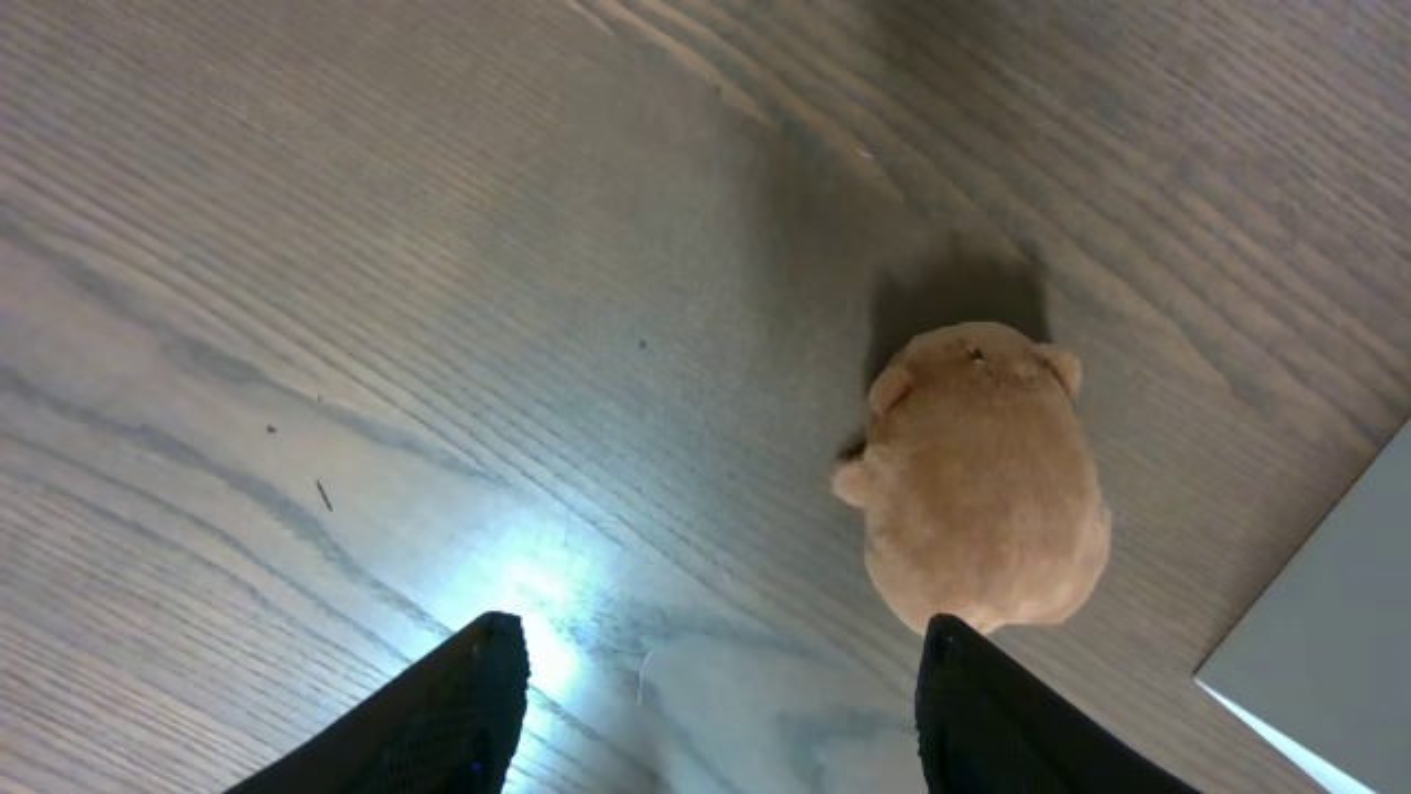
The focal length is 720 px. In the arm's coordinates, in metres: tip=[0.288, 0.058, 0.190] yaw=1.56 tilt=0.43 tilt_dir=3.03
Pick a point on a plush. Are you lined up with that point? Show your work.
Plush: pixel (982, 473)
Going straight down, the gripper lands at: (685, 467)
Offset right in the image ≈ 0.089 m
Offset up in the image ≈ 0.009 m
Image right, in the arm's axes = (cos(yaw), sin(yaw)) = (cos(1.56), sin(1.56)) = (0.011, 1.000)
Image up, in the arm's axes = (-sin(yaw), cos(yaw)) = (-1.000, 0.011)
Move = offset right · image right + offset up · image up = 0.089 · (0.011, 1.000) + 0.009 · (-1.000, 0.011) = (-0.008, 0.089) m
New position = tip + move = (0.288, 0.058) + (-0.008, 0.089) = (0.280, 0.147) m
Distance to move = √((-0.008)² + 0.089²) = 0.089 m
Lined up (within 0.02 m)? 0.089 ≥ 0.02, so no
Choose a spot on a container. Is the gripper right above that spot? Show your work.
Container: pixel (1334, 642)
Going straight down, the gripper lands at: (685, 467)
Offset right in the image ≈ 0.242 m
Offset up in the image ≈ -0.059 m
Image right, in the arm's axes = (cos(yaw), sin(yaw)) = (cos(1.56), sin(1.56)) = (0.011, 1.000)
Image up, in the arm's axes = (-sin(yaw), cos(yaw)) = (-1.000, 0.011)
Move = offset right · image right + offset up · image up = 0.242 · (0.011, 1.000) + (-0.059) · (-1.000, 0.011) = (0.062, 0.241) m
New position = tip + move = (0.288, 0.058) + (0.062, 0.241) = (0.350, 0.299) m
Distance to move = √(0.062² + 0.241²) = 0.249 m
Lined up (within 0.02 m)? 0.249 ≥ 0.02, so no
